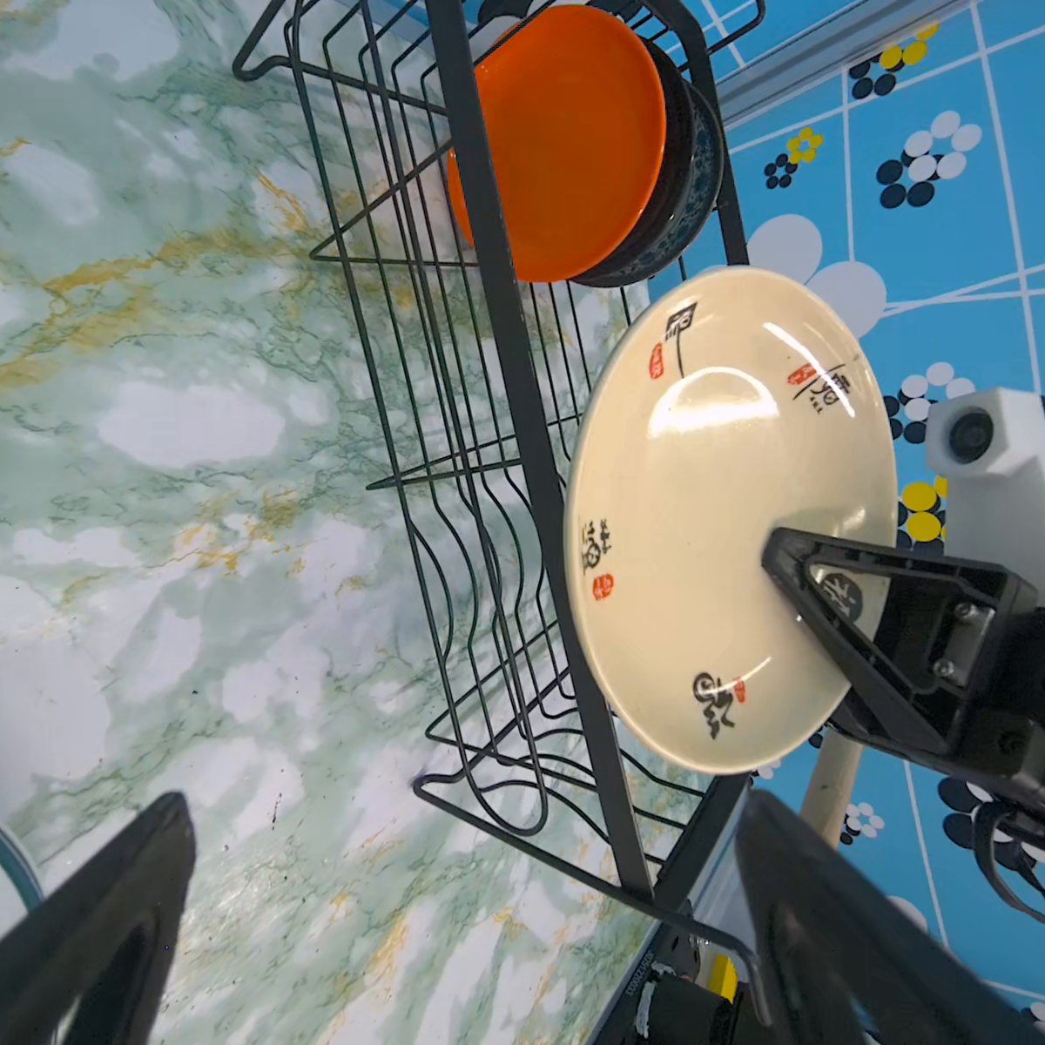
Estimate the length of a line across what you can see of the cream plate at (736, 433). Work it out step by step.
Physical size ≈ 15.8 cm
Opposite edges: (655, 751), (799, 285)
Apparent size = √((799 - 655)² + (751 - 285)²) = 488 px
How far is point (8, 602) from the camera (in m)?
0.217
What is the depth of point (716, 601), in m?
0.215
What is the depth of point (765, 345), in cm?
21.5
